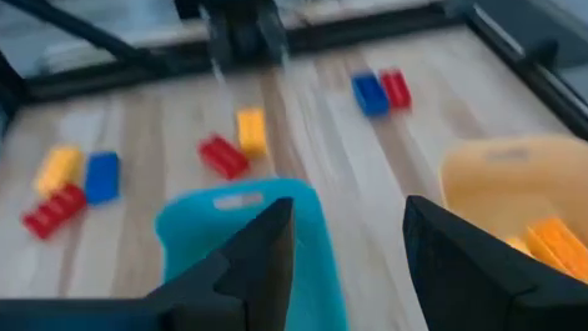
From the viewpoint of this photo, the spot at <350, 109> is 54.1 cm away.
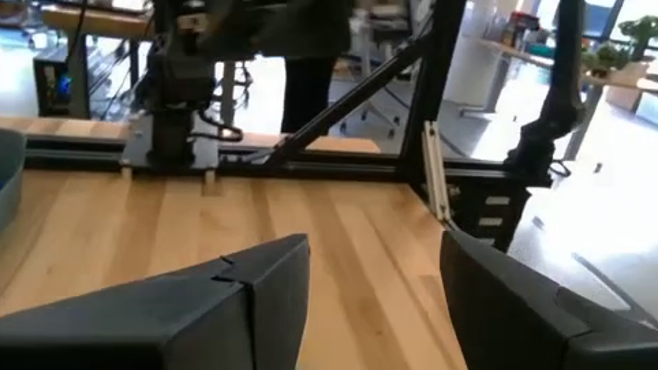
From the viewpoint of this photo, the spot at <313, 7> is 27.7 cm away.
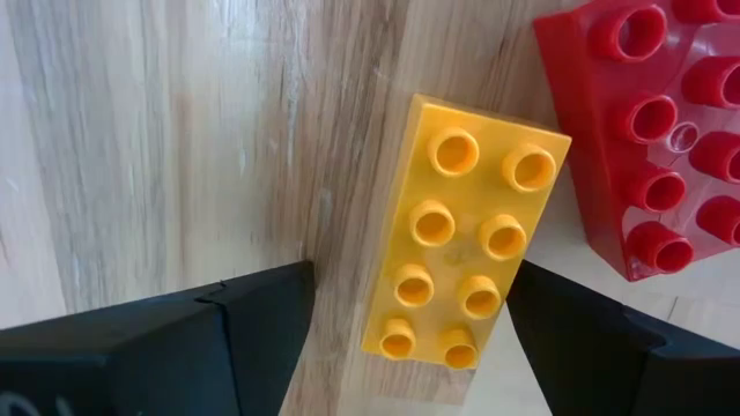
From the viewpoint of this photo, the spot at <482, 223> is 7.6 cm away.
